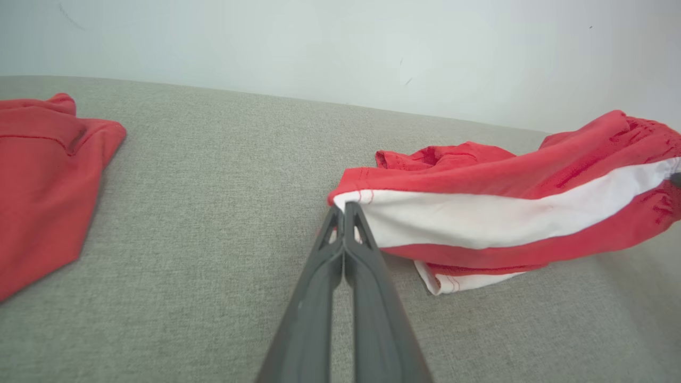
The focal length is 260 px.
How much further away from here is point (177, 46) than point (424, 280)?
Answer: 23.9 centimeters
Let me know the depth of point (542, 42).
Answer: 52.6 centimeters
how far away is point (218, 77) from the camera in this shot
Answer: 45.7 centimeters
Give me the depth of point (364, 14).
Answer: 43.3 centimeters
